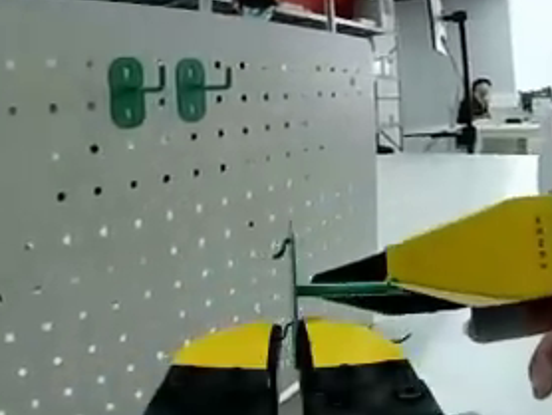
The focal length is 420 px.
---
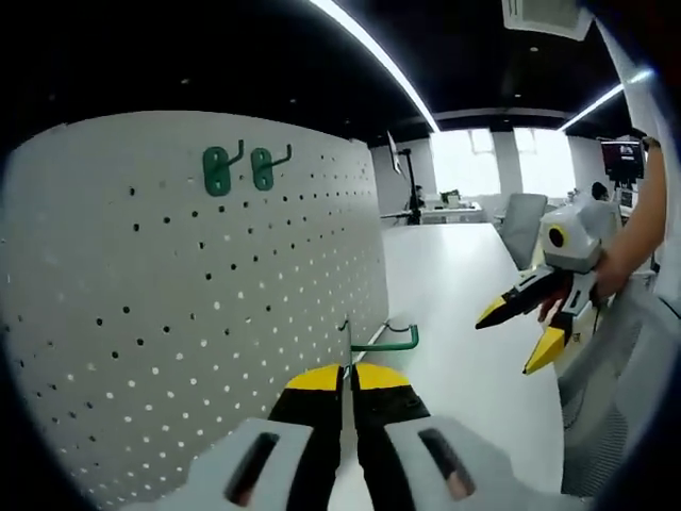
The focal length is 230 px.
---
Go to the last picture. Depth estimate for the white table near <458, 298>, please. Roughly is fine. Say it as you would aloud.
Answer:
Five hundred thirty-one millimetres
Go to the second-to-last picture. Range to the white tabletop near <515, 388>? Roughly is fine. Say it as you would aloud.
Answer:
Three hundred sixty-nine millimetres
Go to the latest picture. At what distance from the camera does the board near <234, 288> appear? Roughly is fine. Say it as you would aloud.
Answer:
One hundred eighty-one millimetres
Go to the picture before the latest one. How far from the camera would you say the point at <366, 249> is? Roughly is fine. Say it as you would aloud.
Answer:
Five hundred six millimetres
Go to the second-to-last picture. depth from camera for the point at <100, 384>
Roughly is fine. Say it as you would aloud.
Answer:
Two hundred fifty-seven millimetres
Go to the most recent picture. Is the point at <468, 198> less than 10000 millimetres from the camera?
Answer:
Yes
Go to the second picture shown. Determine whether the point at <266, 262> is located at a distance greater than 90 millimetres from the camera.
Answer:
Yes
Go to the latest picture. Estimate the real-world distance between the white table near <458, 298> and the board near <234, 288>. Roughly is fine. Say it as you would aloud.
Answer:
Five hundred thirty-four millimetres
